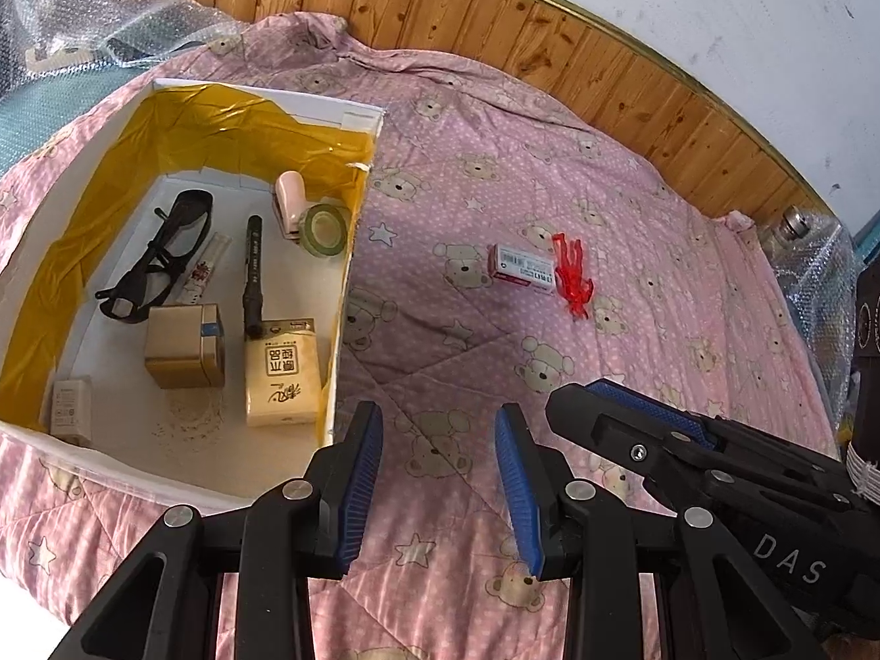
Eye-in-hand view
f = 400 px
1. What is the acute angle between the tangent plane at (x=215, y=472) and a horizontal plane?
0 deg
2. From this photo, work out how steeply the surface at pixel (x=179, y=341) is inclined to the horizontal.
2 deg
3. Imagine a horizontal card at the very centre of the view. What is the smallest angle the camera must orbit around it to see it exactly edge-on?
54 deg
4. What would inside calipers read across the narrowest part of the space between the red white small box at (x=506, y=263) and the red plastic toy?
1.1 centimeters
